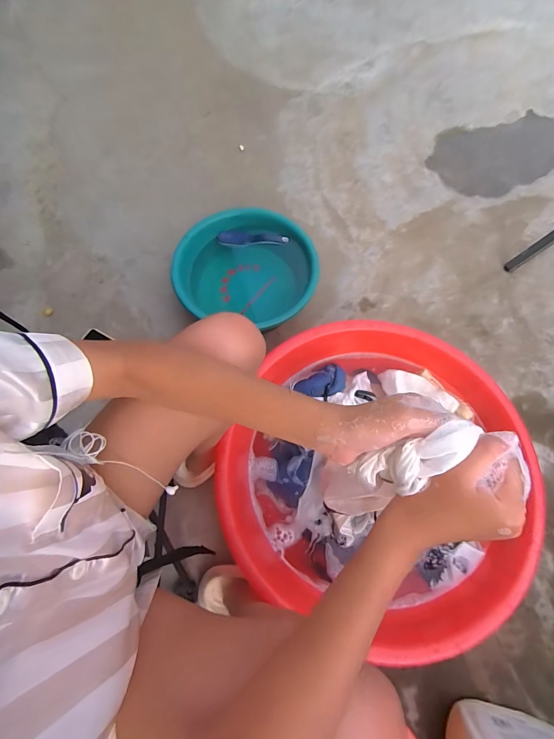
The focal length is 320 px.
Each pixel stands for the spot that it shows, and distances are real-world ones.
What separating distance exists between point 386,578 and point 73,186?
1464 mm

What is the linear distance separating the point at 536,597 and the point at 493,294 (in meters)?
0.724

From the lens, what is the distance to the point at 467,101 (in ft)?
3.746

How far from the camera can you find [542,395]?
2.657ft

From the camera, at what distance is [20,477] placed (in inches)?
10.25

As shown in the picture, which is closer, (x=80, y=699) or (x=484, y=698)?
(x=80, y=699)

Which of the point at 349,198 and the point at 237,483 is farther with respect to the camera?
the point at 349,198

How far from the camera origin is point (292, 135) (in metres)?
1.126

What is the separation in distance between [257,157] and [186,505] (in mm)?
1126

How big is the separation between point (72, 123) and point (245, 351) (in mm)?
1478

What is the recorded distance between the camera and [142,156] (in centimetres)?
113.0

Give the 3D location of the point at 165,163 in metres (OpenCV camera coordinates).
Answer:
(-0.385, -0.714, 1.113)

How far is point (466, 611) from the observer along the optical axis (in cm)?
51.9

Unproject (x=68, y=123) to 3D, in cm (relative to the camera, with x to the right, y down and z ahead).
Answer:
(-79.8, -94.4, 123.4)

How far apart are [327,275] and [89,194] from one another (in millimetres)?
896

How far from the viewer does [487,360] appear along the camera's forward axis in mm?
824

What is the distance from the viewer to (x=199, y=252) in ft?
2.844

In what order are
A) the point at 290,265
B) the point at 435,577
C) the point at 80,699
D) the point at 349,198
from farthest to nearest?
1. the point at 349,198
2. the point at 290,265
3. the point at 435,577
4. the point at 80,699

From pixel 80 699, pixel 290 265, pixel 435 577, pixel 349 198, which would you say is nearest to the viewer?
pixel 80 699

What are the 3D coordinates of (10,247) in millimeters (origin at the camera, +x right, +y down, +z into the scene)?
(-868, -396, 1047)

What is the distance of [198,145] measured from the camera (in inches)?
43.86

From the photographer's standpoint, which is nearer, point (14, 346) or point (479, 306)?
point (14, 346)

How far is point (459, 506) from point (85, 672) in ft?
0.970
